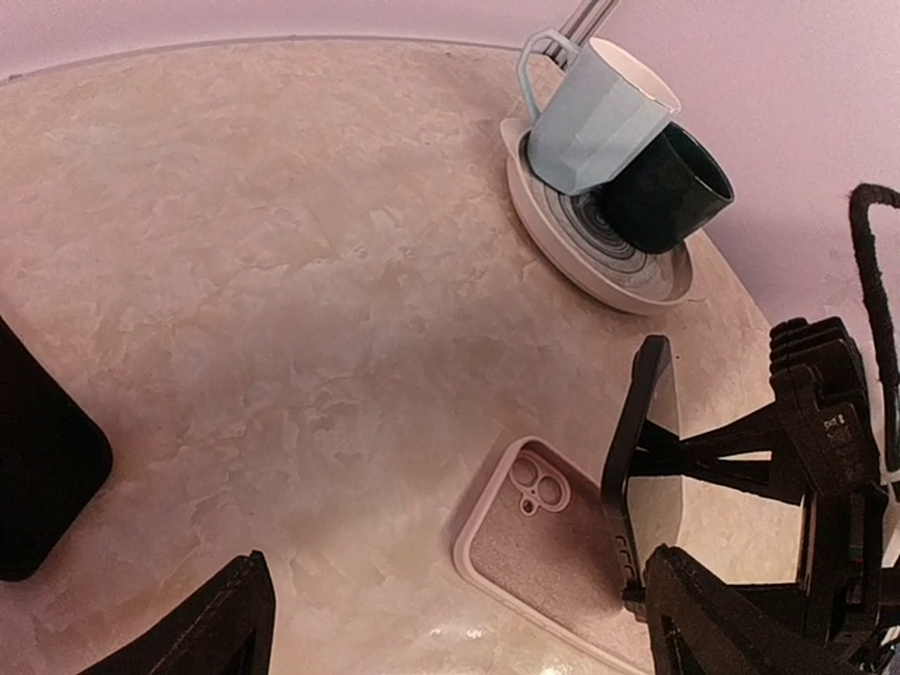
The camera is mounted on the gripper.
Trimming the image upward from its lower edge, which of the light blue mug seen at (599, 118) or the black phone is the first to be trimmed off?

The black phone.

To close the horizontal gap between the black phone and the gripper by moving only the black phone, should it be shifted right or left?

Left.

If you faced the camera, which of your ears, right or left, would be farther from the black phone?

Right.

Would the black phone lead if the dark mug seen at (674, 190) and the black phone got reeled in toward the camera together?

Yes.

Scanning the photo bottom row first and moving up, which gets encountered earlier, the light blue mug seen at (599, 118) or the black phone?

The black phone.

